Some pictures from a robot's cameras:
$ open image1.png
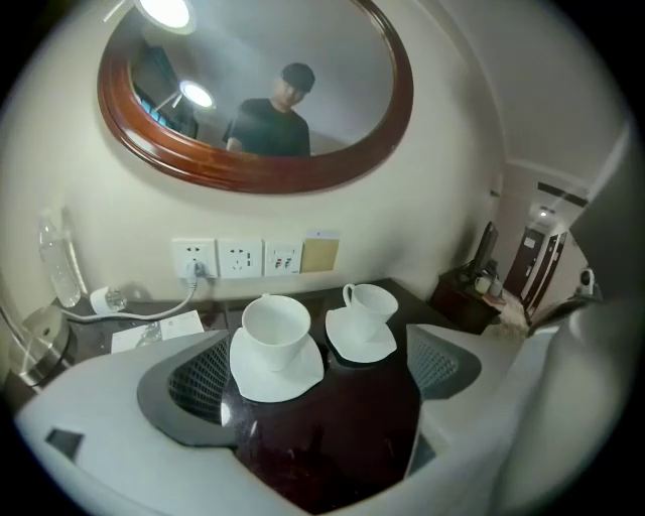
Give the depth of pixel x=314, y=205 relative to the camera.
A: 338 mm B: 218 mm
A
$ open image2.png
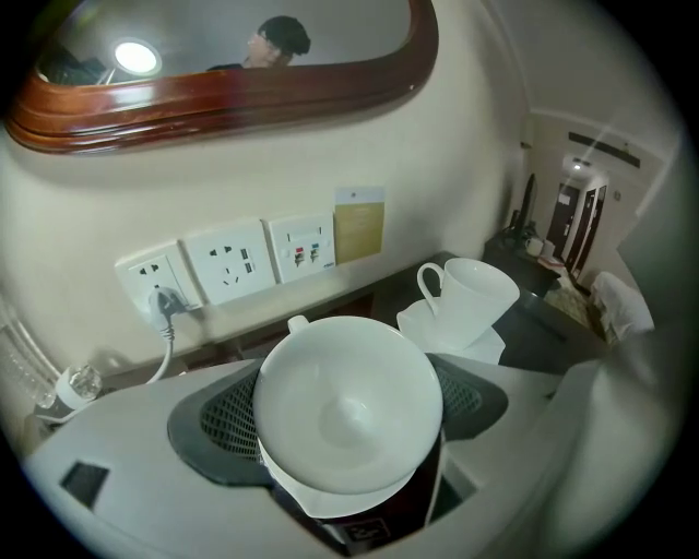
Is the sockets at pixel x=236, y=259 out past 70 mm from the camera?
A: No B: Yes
B
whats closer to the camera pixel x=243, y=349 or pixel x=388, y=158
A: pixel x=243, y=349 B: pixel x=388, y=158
A
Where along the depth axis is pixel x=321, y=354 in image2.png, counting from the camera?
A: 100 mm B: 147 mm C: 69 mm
A
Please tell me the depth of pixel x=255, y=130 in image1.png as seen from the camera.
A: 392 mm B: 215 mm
B
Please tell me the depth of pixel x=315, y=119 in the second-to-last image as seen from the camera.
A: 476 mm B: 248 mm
B
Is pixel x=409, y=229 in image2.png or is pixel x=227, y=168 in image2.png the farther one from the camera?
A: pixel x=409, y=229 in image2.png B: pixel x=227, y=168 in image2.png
A
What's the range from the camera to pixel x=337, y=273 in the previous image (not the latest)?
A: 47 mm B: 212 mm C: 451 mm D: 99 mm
C
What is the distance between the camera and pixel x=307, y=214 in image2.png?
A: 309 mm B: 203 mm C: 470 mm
B
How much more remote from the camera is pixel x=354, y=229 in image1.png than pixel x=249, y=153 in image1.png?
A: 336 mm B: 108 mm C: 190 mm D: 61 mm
C
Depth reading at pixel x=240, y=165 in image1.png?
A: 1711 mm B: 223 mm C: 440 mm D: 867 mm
B
